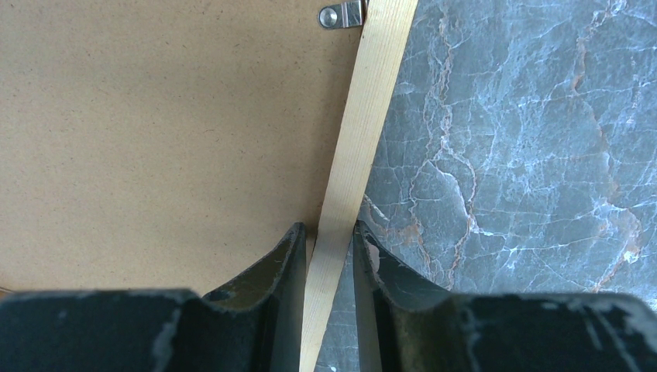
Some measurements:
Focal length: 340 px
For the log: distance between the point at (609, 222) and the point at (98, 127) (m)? about 0.223 metres
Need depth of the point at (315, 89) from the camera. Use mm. about 128 millimetres
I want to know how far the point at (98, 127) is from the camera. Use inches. about 5.8 inches
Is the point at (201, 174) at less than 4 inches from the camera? nope
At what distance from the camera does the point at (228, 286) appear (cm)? about 8.1 centimetres
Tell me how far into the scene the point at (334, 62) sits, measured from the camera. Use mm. about 123 millimetres
